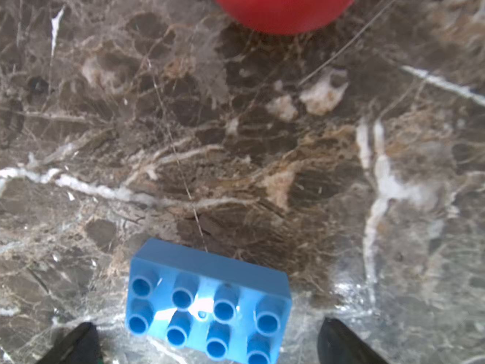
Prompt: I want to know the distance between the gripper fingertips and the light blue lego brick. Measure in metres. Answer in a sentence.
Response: I estimate 0.012 meters.

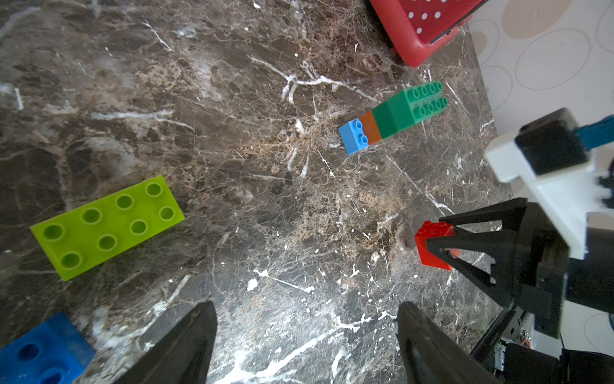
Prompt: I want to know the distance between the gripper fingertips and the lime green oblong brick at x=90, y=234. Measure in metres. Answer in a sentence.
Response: I estimate 0.126 meters.

